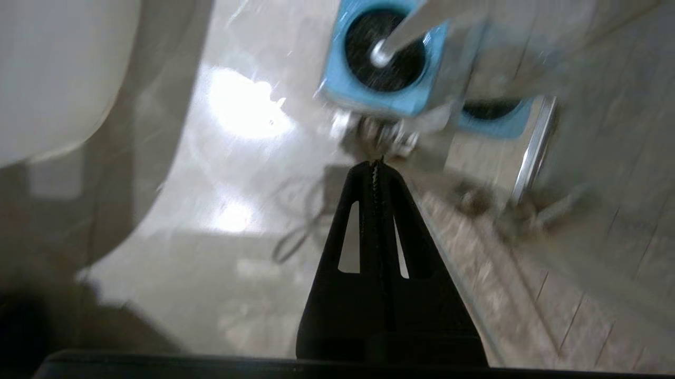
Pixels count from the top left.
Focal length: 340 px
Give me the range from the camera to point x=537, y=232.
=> roughly 18.8 cm
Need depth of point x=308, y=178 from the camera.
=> roughly 51.6 cm
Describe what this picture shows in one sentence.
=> A black gripper points over a shiny pale floor towards a blue, square-edged object with a dark round middle and a pale stick, next to a glass panel with metal fittings and a rounded white object at the upper left.
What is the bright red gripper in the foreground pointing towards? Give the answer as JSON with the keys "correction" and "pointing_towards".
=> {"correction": "the gripper is black, not bright red", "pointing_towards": "metal fittings near a blue object with a dark round middle"}
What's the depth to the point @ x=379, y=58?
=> roughly 31.9 cm
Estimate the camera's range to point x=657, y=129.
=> roughly 52.6 cm
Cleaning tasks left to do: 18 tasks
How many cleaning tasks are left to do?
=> There are 18 tasks left to do.
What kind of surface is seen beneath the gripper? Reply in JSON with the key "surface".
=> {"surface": "shiny, light-coloured floor"}
